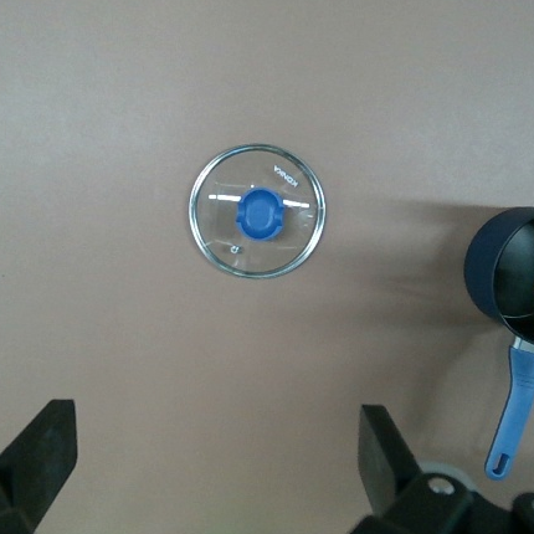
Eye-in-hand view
the blue lid knob left/right of gripper: right
TCP approach offset of the blue lid knob: 41.1 cm
